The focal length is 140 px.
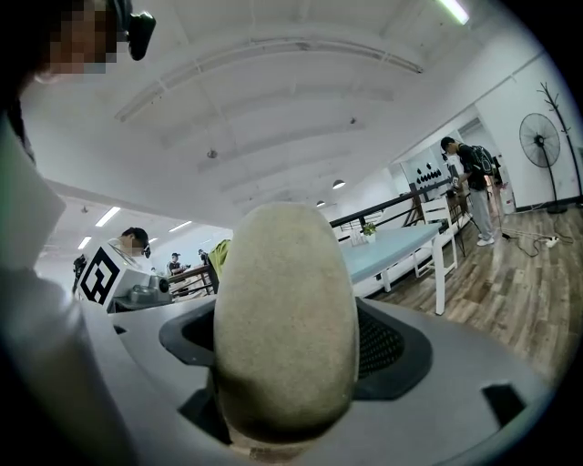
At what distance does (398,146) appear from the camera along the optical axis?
2972 millimetres

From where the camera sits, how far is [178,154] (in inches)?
82.53

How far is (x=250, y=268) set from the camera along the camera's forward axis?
0.085 metres

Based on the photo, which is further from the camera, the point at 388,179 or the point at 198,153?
the point at 388,179

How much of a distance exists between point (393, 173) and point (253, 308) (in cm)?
610.1

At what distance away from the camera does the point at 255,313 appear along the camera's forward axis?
7.5 centimetres

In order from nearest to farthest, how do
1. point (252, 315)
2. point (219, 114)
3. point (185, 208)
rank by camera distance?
point (252, 315)
point (219, 114)
point (185, 208)

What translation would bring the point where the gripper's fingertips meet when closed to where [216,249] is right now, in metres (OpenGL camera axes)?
(-0.736, -0.138, -1.113)

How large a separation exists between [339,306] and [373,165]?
17.988ft

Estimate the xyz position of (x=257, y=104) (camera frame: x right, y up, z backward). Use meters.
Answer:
(-0.665, 2.334, -1.968)

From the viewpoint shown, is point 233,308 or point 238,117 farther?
point 238,117

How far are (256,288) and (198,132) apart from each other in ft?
10.289

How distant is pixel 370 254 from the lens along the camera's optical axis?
0.737m

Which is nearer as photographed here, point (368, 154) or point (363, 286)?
point (363, 286)

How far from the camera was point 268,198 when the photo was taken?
5.659 m

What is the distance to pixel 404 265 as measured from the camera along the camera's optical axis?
154.4cm

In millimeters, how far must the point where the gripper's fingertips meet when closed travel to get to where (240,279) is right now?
42

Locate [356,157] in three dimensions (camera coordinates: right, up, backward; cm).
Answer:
(242.0, 280.0, -462.0)

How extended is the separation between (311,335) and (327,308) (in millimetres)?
19

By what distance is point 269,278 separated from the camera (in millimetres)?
84

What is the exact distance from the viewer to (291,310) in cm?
7.6

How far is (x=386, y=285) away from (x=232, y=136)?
3662 mm

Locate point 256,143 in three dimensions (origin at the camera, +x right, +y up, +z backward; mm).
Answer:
(-899, 2121, -2968)

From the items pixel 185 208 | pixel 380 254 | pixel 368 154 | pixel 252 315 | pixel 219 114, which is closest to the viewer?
pixel 252 315

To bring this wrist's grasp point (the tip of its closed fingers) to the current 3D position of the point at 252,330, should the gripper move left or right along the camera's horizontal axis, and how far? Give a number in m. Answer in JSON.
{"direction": "left", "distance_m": 0.018}

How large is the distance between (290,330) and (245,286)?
39 mm

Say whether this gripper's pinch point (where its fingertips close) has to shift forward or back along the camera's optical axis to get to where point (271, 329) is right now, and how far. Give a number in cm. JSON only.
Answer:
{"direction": "back", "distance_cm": 3.4}
